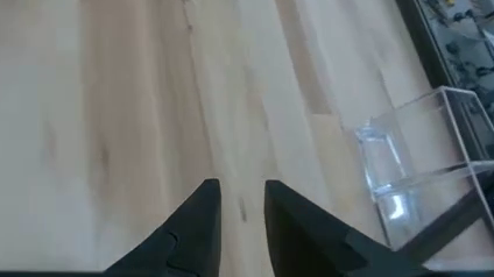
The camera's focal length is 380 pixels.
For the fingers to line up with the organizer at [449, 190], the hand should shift 16.3 cm to the right.
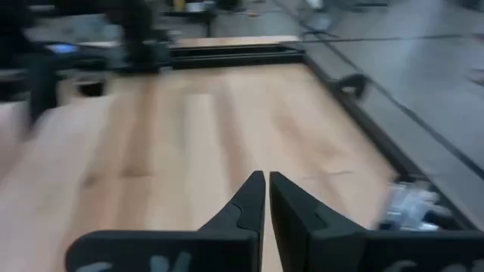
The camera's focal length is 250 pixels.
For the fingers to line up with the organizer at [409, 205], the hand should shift 9.9 cm to the right.
